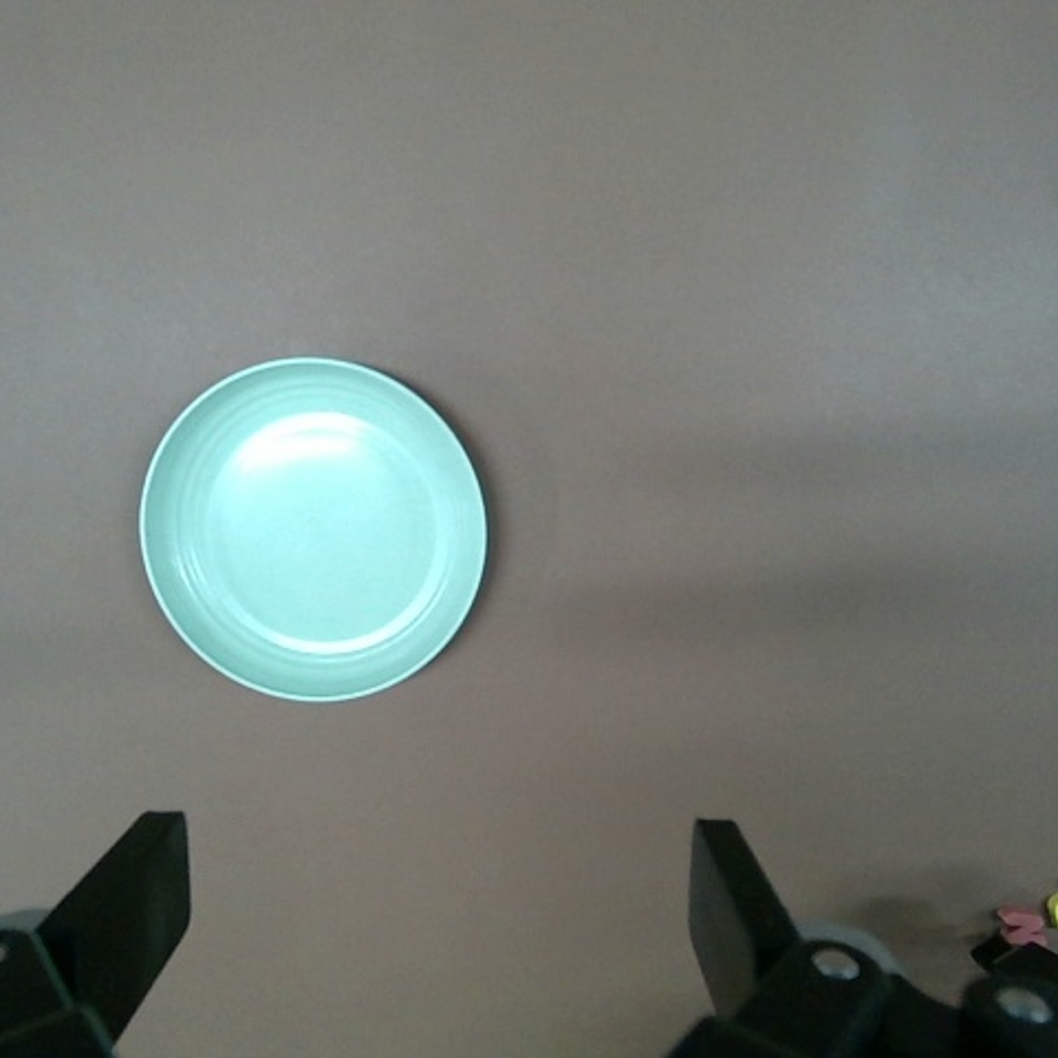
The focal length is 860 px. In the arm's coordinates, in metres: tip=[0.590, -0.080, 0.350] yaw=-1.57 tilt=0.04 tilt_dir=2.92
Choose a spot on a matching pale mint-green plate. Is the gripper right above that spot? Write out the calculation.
Matching pale mint-green plate: pixel (316, 534)
Going straight down, the gripper lands at: (483, 574)
Gap right in the picture ≈ -0.100 m
Gap up in the picture ≈ 0.023 m
Picture right, in the arm's axes = (cos(yaw), sin(yaw)) = (cos(-1.57), sin(-1.57)) = (0.001, -1.000)
Picture up, in the arm's axes = (-sin(yaw), cos(yaw)) = (1.000, 0.001)
Move = gap right × picture right + gap up × picture up = -0.100 × (0.001, -1.000) + 0.023 × (1.000, 0.001) = (0.023, 0.100) m
Goal = tip + move = (0.590, -0.080) + (0.023, 0.100) = (0.613, 0.020) m
Distance to move = √(0.023² + 0.100²) = 0.103 m
Lined up (within 0.02 m)? 0.103 ≥ 0.02, so no
